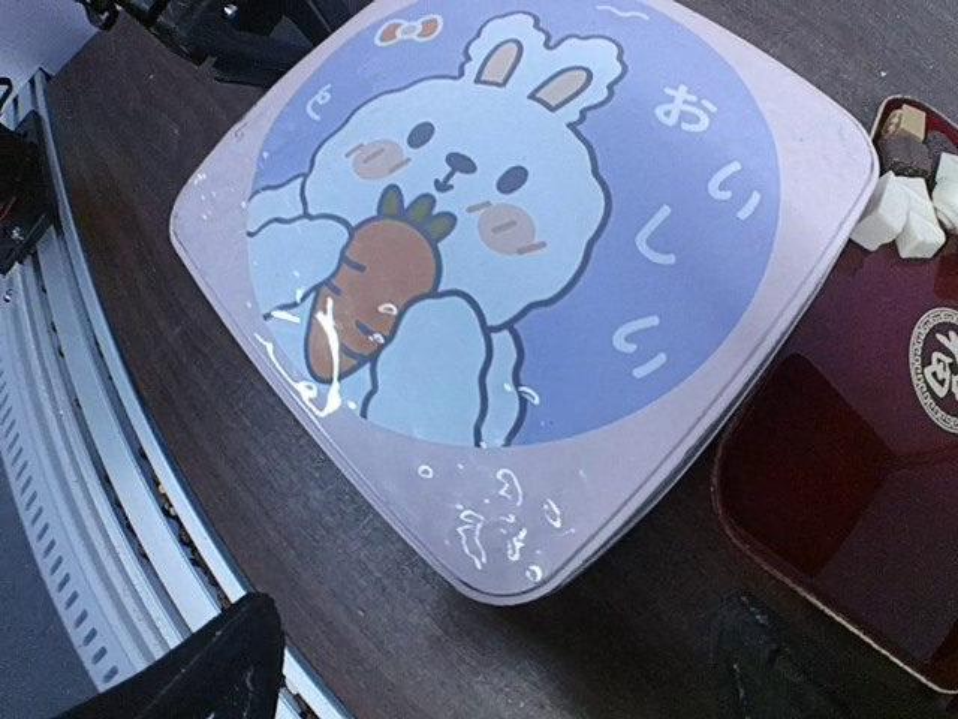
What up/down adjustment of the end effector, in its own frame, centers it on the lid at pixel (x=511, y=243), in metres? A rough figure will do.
0.06 metres up.
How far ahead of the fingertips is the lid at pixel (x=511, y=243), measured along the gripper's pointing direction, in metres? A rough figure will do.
0.06 metres.
